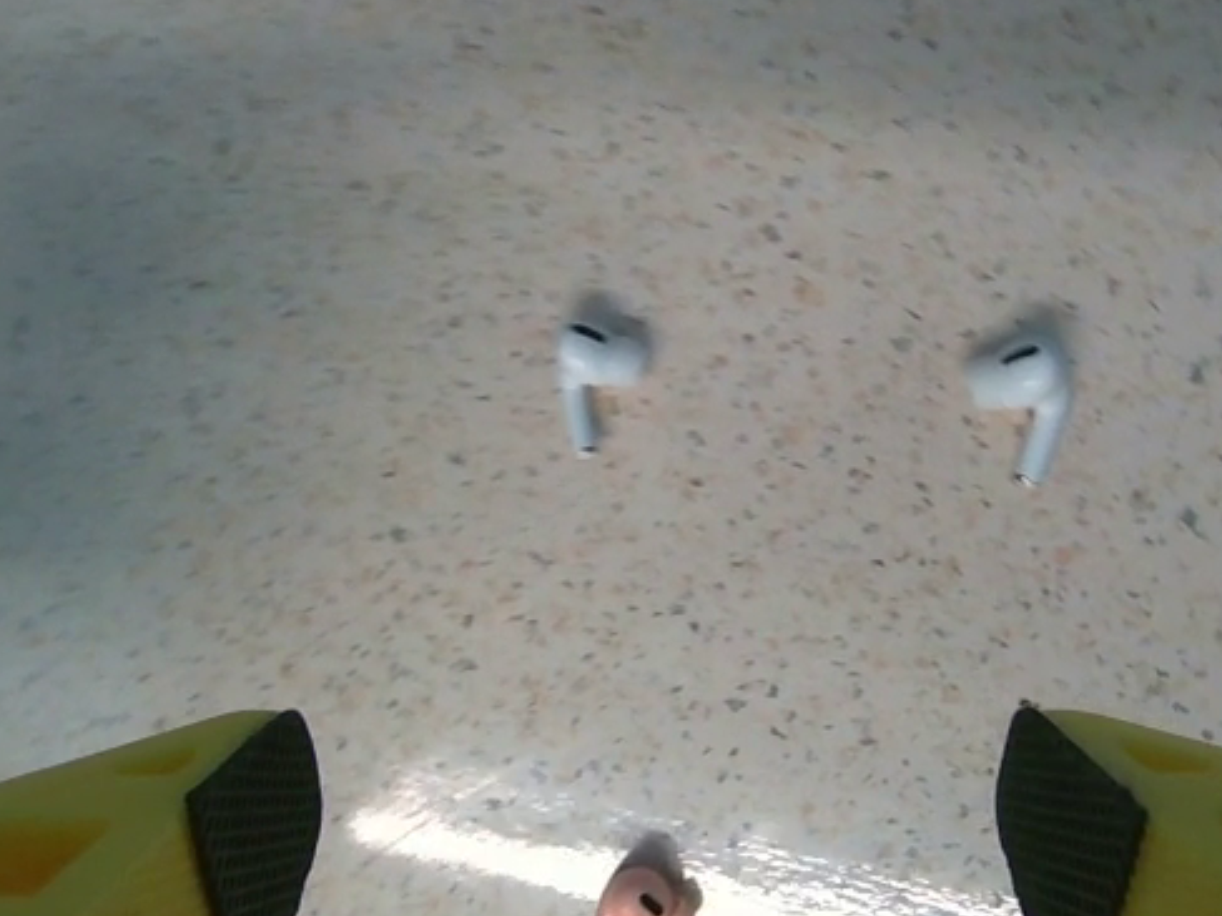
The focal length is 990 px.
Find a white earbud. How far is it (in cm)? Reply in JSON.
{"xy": [1020, 375], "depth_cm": 20.6}
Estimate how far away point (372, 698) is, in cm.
26.3
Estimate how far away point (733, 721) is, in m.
0.238
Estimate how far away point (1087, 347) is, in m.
0.216
